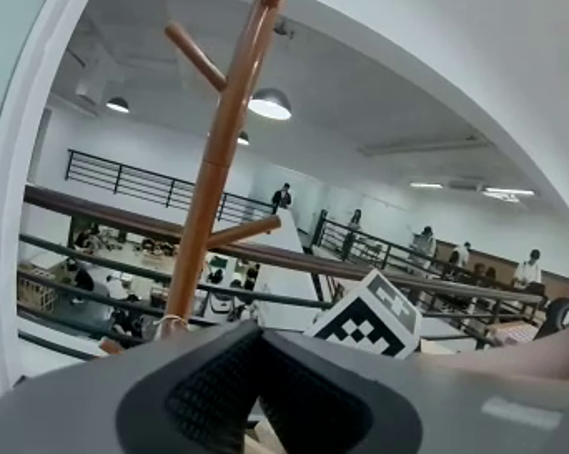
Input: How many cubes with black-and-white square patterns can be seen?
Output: Just one.
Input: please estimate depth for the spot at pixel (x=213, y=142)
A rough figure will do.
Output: Roughly 24 cm.
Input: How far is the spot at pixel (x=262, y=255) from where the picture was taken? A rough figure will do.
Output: 124 cm.
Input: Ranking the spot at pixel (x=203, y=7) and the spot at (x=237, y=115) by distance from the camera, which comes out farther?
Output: The spot at pixel (x=203, y=7) is farther.
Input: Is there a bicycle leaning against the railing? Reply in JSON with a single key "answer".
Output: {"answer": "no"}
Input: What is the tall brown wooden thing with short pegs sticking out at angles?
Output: It looks like a wooden coat stand.
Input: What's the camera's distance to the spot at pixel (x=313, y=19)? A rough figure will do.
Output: Approximately 105 cm.
